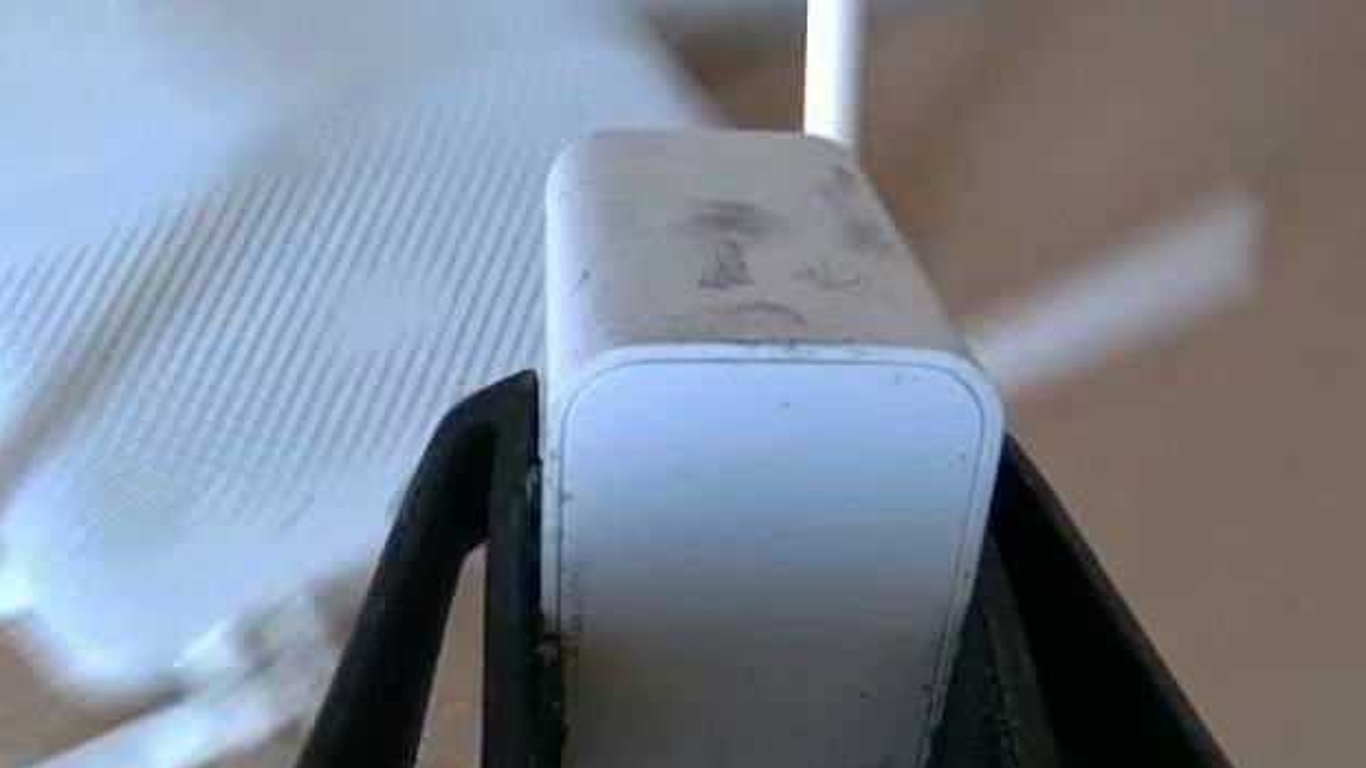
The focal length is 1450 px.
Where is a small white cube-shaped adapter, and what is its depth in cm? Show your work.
Pixel: (777, 421)
Endpoints: (546, 558), (977, 558)
Apparent size = 977 - 546 = 431 px
Actual size ~ 2.8 cm
Distance from the camera = focal length * actual size / apparent size = 1450 * 2.8 / 431 = 9.4 cm
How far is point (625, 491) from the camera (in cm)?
9.1
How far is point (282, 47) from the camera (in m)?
0.34
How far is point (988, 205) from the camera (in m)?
0.41
